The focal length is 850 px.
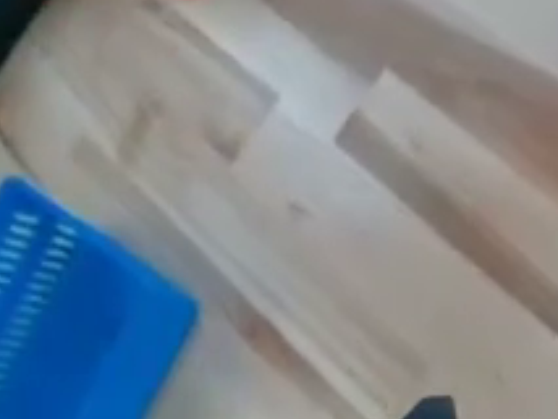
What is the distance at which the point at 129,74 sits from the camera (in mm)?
509

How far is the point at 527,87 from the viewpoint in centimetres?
37.9

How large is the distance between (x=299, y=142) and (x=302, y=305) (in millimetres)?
82

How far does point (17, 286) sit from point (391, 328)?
20.9 cm

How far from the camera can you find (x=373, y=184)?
1.347 ft

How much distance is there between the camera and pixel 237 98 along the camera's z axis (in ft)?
1.52

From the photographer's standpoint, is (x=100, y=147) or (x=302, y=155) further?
(x=100, y=147)

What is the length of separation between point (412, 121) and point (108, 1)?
0.21 m

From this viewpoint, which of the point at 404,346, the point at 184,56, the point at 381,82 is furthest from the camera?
the point at 184,56

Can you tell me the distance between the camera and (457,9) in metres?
0.41

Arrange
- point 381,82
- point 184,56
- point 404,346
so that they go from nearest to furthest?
point 404,346 < point 381,82 < point 184,56

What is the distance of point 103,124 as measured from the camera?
0.51 m

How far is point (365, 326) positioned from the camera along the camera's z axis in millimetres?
396

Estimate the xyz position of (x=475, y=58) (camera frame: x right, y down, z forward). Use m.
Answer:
(0.093, -0.071, 0.396)

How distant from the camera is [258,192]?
0.45 m

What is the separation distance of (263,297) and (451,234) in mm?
103

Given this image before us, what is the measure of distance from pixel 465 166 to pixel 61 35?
0.898 feet

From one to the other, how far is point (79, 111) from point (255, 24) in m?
0.12

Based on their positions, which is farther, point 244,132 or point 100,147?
point 100,147

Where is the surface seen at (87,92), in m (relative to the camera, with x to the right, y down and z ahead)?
(-0.105, -0.065, 0.523)

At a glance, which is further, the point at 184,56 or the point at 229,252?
the point at 184,56

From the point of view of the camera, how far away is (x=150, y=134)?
0.49 meters

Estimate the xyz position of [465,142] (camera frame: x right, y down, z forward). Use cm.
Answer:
(8.7, -3.1, 39.0)
